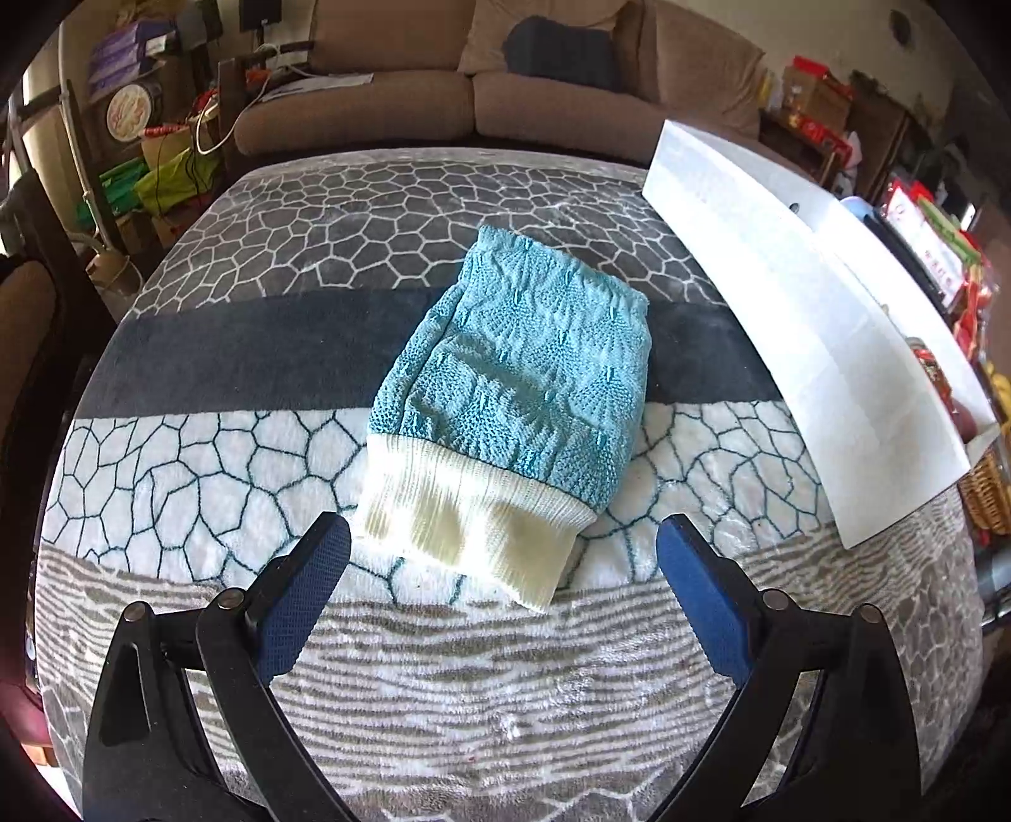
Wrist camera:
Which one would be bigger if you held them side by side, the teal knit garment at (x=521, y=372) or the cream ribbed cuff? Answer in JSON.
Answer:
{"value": "teal knit garment"}
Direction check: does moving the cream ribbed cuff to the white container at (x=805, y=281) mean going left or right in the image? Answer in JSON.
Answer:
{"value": "right"}
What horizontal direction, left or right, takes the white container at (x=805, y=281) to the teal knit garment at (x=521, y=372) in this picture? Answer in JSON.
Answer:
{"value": "left"}
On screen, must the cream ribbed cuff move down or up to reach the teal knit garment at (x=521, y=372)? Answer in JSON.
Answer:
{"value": "up"}
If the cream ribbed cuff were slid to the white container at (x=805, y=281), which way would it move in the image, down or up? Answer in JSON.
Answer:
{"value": "up"}
